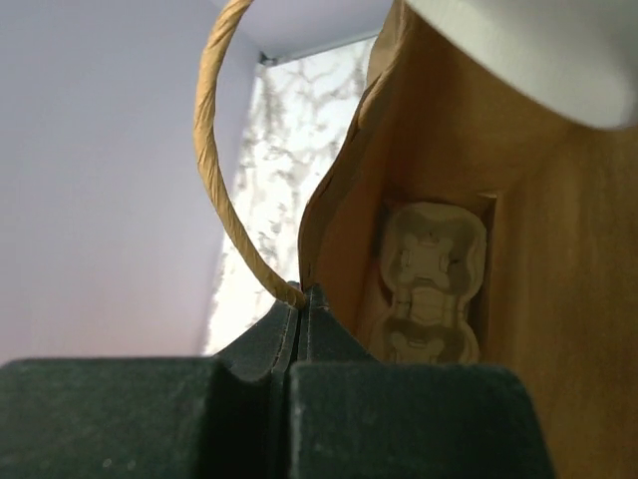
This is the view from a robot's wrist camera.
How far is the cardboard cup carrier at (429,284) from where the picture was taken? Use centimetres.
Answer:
29.7cm
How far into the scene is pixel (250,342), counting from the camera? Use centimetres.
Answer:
8.9cm
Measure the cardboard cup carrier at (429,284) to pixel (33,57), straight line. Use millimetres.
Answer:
478mm
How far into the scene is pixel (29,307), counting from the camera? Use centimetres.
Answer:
42.3cm
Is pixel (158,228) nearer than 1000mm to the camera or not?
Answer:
yes
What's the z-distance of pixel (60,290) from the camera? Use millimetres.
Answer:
449mm
